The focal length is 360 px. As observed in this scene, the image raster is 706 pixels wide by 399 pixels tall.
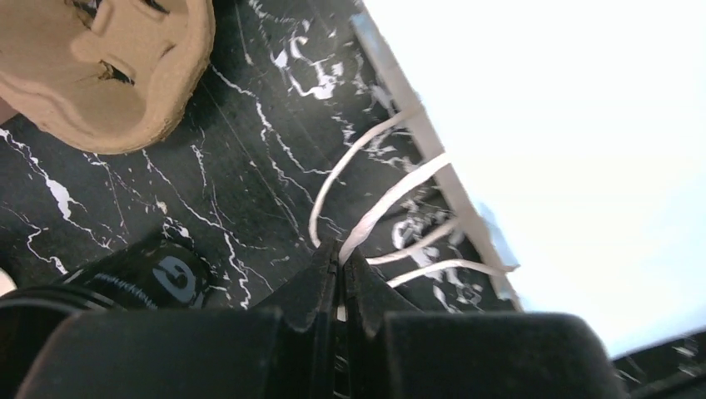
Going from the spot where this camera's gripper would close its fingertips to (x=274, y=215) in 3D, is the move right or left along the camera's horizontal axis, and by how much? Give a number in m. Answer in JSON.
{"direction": "left", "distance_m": 0.046}

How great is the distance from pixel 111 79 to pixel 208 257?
124 mm

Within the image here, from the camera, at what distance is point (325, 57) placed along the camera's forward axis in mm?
214

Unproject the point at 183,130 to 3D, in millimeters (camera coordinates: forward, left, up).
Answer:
(227, 103, 46)

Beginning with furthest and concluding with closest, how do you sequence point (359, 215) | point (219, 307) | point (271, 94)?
1. point (219, 307)
2. point (359, 215)
3. point (271, 94)

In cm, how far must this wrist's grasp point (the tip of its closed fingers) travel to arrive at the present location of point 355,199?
9.0

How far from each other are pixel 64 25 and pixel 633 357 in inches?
16.97

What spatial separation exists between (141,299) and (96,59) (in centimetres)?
14.0

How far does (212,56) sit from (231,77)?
0.053 ft

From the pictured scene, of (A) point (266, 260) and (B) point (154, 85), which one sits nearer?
(B) point (154, 85)

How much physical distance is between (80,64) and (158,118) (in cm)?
6.9

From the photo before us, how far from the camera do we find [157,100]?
172mm

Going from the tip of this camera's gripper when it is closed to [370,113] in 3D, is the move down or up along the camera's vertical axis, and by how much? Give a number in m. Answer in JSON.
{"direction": "up", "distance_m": 0.073}

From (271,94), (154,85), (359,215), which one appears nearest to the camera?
(154,85)

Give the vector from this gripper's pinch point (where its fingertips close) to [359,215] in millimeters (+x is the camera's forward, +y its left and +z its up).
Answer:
(91, -11, 9)

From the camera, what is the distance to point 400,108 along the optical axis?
22.1 cm

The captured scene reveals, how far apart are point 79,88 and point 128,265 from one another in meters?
0.096

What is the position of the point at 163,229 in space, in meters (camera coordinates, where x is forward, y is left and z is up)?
(0.245, 0.125, -0.018)

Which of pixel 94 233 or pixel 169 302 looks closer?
pixel 169 302

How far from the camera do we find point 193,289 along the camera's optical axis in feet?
0.705

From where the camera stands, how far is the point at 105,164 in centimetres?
23.3

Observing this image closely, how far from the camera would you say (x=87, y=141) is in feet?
0.579

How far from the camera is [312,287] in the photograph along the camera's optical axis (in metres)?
0.091

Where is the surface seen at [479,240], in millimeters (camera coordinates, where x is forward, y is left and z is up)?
(242, -90, -25)

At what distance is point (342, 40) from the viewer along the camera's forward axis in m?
0.211

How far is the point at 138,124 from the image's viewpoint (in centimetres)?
17.9
